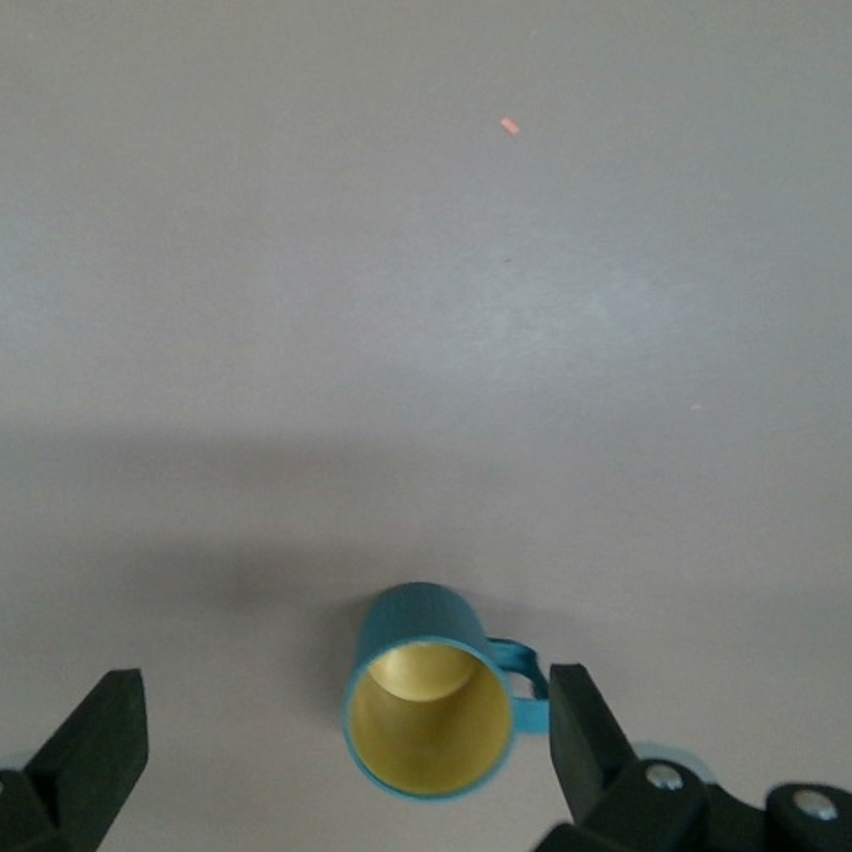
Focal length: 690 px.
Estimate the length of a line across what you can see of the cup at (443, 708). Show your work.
Physical span ≈ 8.9 cm
Edge pixels: (357, 643), (507, 756)
Span in pixels = √((507 − 357)² + (756 − 643)²) = 188 px
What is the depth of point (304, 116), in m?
0.39
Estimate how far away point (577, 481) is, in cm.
40.3
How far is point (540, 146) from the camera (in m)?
0.39
